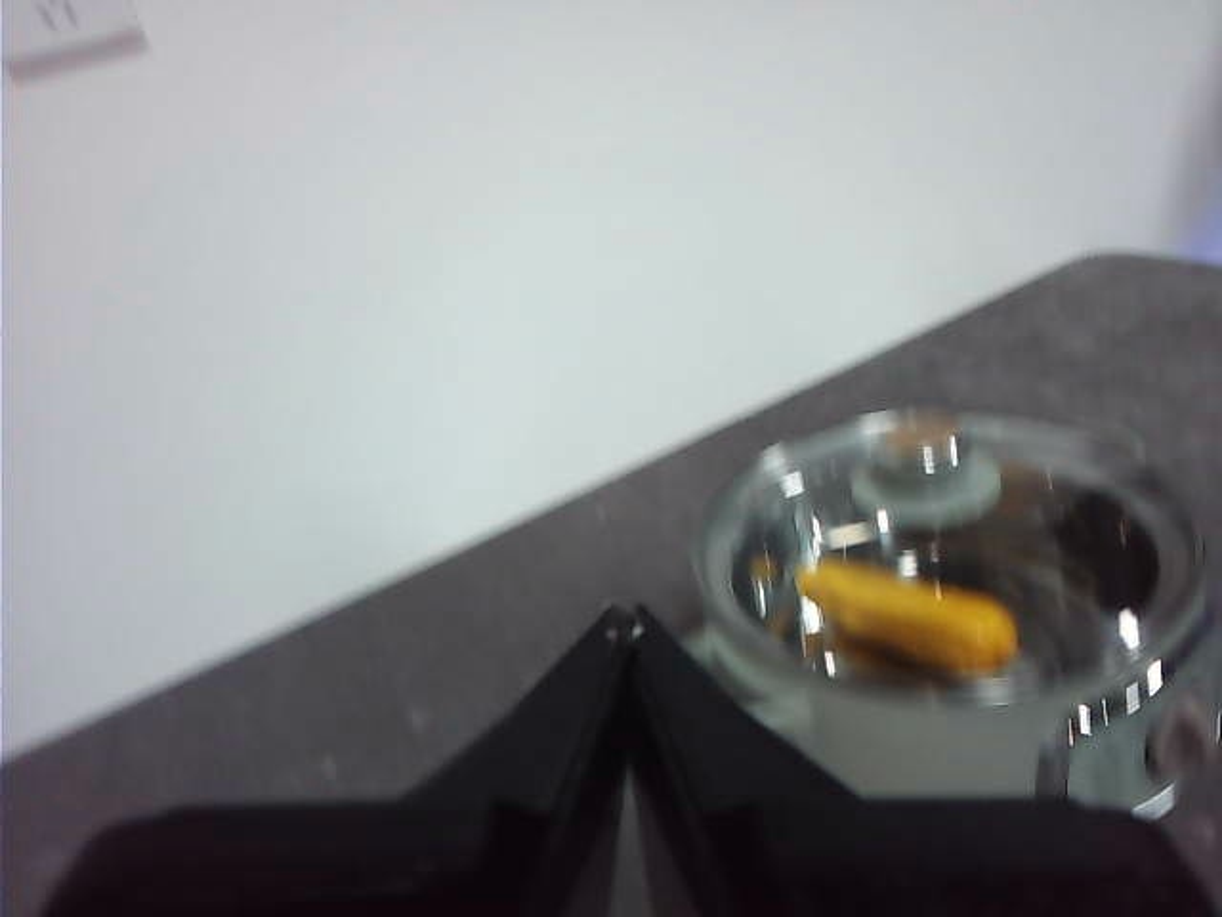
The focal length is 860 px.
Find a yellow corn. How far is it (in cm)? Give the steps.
Position in the image: (948, 629)
Opposite edges: (803, 591), (1016, 645)
Span in the image = sqrt((1016 - 803)^2 + (645 - 591)^2) = 220 px
Real span: about 12.1 cm
Distance from the camera = focal length * real span / span in the image = 860 * 12.1 / 220 = 47.3 cm
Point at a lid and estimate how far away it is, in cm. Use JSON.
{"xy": [1041, 558], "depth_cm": 51.8}
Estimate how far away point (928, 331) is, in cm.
100.4
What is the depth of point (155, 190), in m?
0.600
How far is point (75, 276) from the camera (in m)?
0.596
